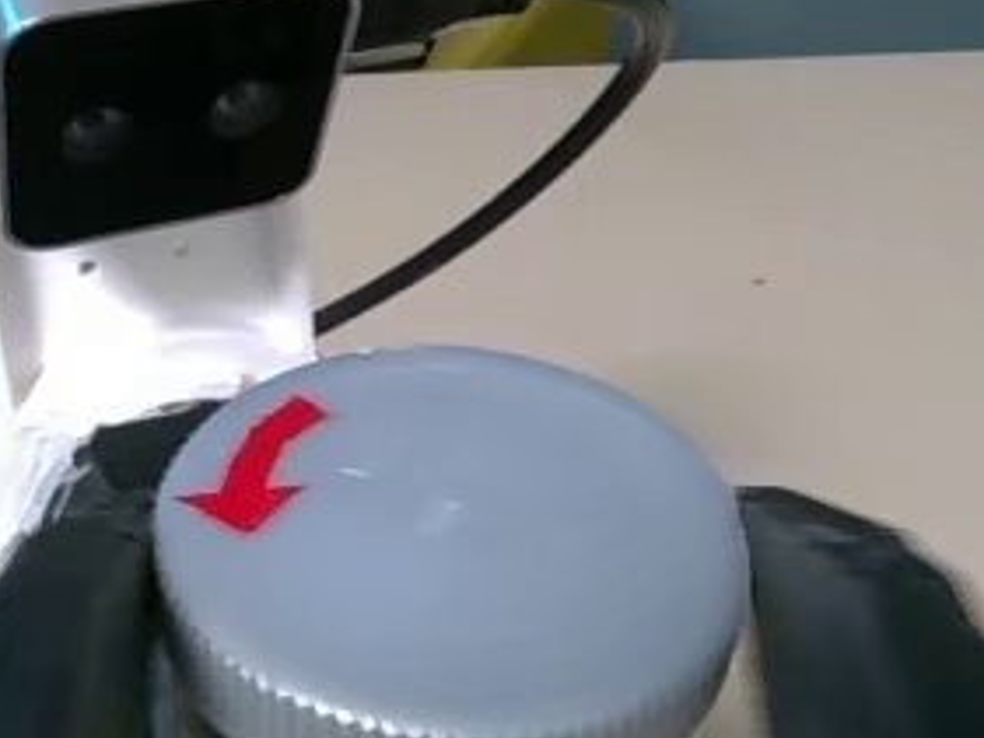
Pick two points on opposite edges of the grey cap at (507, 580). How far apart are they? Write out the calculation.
True size ≈ 5.0 cm
Endpoints: (170, 605), (743, 564)
Apparent size = sqrt((743 - 170)^2 + (605 - 564)^2) = 574 px
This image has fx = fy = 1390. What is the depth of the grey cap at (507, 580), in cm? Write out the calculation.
Depth = focal length * true size / apparent size = 1390 * 5.0 / 574 = 12.1 cm
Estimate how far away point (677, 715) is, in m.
0.110
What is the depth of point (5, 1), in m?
0.161
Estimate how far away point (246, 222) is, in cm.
20.6
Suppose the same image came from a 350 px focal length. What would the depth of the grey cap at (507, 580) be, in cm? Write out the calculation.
Depth = focal length * true size / apparent size = 350 * 5.0 / 574 = 3.0 cm
